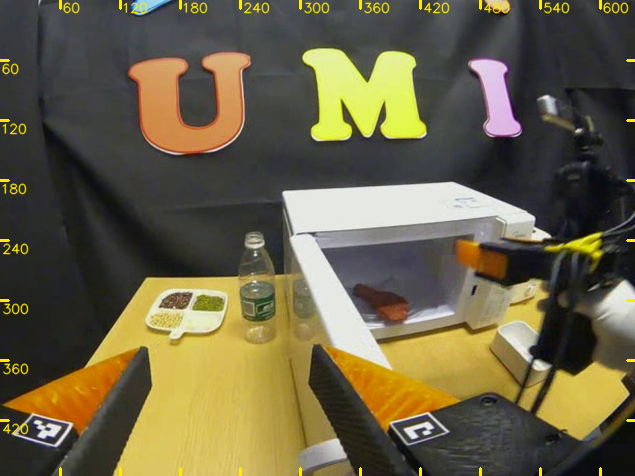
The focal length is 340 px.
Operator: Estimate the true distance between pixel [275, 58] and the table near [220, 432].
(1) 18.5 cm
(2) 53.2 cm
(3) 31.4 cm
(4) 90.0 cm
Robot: 4
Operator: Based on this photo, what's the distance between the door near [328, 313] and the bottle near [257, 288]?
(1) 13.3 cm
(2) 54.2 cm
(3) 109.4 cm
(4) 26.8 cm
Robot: 4
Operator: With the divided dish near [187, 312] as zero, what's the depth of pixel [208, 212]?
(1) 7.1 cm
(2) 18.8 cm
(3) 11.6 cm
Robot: 2
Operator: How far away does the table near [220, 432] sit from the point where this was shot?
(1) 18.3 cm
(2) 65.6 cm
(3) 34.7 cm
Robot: 3
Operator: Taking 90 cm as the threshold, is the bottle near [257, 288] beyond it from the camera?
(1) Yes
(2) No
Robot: 2
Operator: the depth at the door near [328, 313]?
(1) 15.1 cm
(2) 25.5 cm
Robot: 2
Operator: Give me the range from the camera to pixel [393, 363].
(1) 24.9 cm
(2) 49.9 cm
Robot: 2
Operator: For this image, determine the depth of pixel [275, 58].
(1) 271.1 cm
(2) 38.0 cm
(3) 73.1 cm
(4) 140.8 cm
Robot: 3
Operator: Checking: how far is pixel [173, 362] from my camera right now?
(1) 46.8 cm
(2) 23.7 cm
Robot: 1
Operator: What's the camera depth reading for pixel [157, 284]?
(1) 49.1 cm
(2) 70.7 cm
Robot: 2
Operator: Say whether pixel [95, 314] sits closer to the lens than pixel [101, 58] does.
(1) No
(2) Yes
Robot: 1
